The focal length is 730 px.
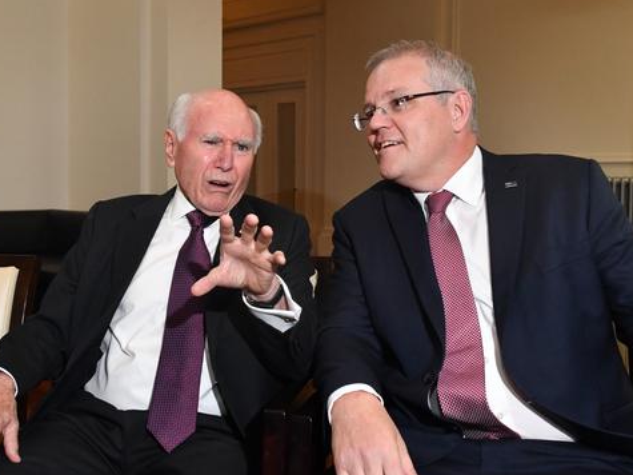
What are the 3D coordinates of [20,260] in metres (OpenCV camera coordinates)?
(-0.81, 0.06, 2.05)

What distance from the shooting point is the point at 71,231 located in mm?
4865

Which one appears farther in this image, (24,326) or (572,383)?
(24,326)

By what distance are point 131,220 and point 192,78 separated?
259cm

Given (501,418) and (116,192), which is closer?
(501,418)

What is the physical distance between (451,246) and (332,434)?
20.1 inches

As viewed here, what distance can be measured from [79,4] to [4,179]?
4.25 ft

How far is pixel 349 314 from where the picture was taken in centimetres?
170

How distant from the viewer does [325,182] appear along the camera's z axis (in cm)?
778

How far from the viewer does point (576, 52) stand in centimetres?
601

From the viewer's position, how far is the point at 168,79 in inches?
170

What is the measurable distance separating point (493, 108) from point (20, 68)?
393cm

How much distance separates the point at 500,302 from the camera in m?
1.54

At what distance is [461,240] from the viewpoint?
168 cm

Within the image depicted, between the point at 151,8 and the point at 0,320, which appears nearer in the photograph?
the point at 0,320

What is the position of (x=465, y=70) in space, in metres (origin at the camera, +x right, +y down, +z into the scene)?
(0.37, -0.42, 1.80)

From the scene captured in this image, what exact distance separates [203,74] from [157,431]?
125 inches

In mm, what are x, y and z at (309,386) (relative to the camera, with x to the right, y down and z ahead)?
(-15, 350, 1720)

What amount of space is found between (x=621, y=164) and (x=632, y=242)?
4779 mm

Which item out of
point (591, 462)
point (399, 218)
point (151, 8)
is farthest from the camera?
point (151, 8)

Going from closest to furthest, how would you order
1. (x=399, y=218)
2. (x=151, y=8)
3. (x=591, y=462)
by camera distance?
(x=591, y=462), (x=399, y=218), (x=151, y=8)

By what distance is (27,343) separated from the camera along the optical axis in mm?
1795

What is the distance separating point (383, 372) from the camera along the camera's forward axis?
1.68 m
